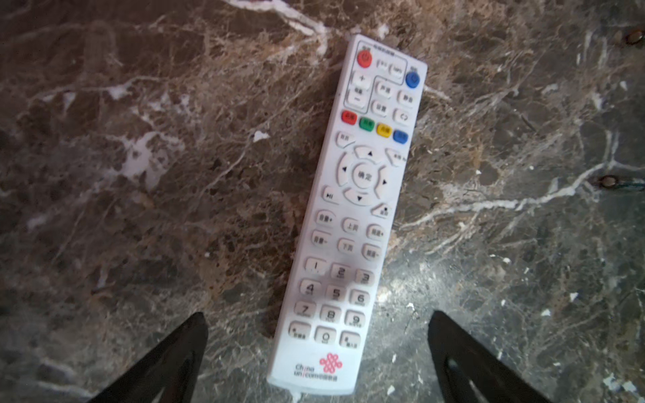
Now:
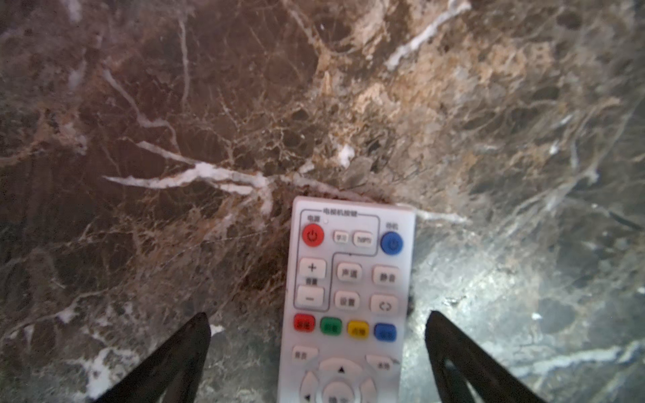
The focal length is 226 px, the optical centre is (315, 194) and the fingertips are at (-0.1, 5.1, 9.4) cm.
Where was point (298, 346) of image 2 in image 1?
[343, 132]
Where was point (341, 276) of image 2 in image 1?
[379, 90]
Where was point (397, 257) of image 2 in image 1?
[414, 90]
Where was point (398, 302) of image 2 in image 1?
[411, 118]
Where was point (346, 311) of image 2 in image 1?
[378, 116]
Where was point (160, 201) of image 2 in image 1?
[235, 17]
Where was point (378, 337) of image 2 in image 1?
[395, 138]
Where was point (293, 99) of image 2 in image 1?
out of view
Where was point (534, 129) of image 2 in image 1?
[491, 53]
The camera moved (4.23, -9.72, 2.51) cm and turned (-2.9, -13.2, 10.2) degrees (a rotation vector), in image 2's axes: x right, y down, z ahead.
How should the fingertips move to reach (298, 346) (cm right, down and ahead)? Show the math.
Same point in image 1: (343, 132)
Lens distortion: small
Corrected for the turn = (343, 132) rotated by (2.9, 13.2, -10.2) degrees = (385, 107)
Shift in y = 107 - 346 = -239 px
Pixels from centre = 107 - 194 = -87 px
Depth = (focal length * move down - pixels from centre * move ahead) / shift = (226 * (-9.72) - (-87) * 2.51) / (-239) = (-2196.72 - (-218.37)) / (-239) = -1978.35 / (-239) = 8.3 cm
Right of the camera: about -0.6 cm
Down from the camera: about 5.2 cm
Offset = (right, down, depth) - fingertips = (-0.6, 5.2, 8.3) - (-0.1, 5.1, 9.4) = (-0.5, 0.1, -1.1) cm
If I closed now, would that point be between the fingertips? yes
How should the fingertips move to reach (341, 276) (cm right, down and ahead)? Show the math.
Same point in image 1: (379, 90)
Lens distortion: small
Corrected for the turn = (379, 90) rotated by (2.9, 13.2, -10.2) degrees = (419, 50)
Shift in y = 50 - 276 = -226 px
Pixels from centre = 50 - 194 = -144 px
Depth = (focal length * move down - pixels from centre * move ahead) / shift = (226 * (-9.72) - (-144) * 2.51) / (-226) = (-2196.72 - (-361.44)) / (-226) = -1835.28 / (-226) = 8.1 cm
Right of the camera: about 0.9 cm
Down from the camera: about 2.8 cm
Offset = (right, down, depth) - fingertips = (0.9, 2.8, 8.1) - (-0.1, 5.1, 9.4) = (1.0, -2.3, -1.3) cm
If I closed now, would that point be between the fingertips? no
